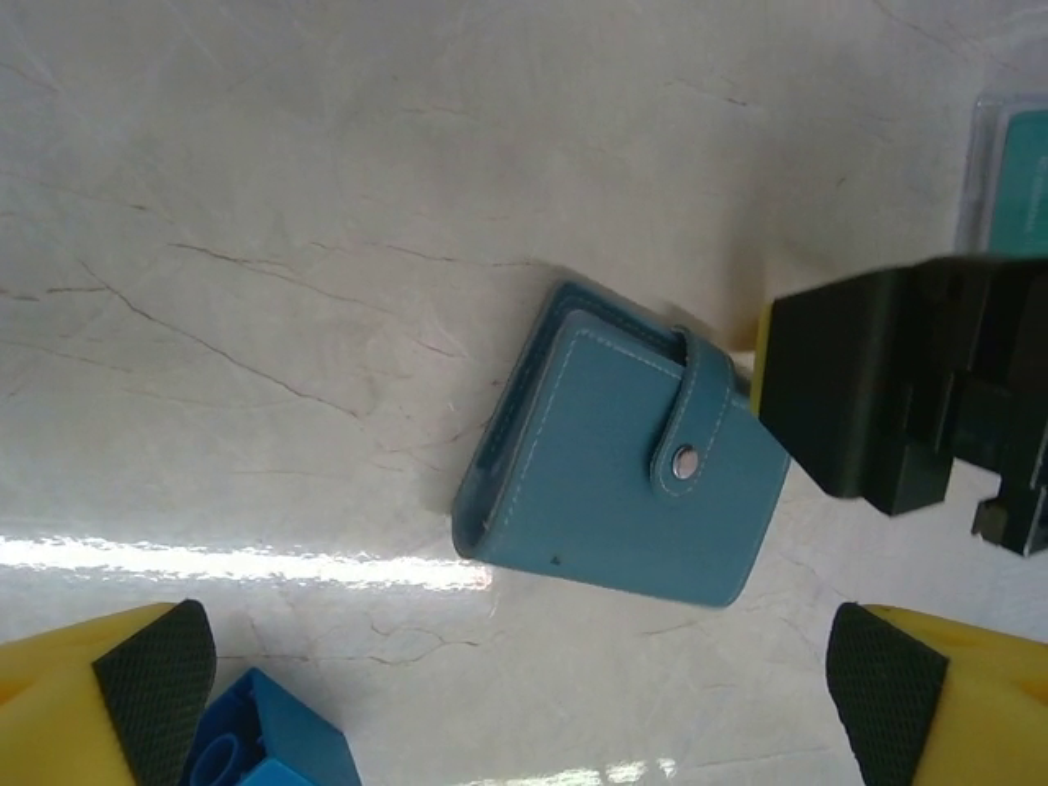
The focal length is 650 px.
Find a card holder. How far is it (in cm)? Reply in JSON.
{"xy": [627, 474], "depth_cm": 17.9}
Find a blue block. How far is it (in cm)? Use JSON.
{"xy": [259, 737], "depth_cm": 14.3}
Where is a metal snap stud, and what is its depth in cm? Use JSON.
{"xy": [685, 459], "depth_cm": 18.4}
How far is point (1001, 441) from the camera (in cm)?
13.3
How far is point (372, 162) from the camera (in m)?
0.146
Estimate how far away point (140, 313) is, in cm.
13.2
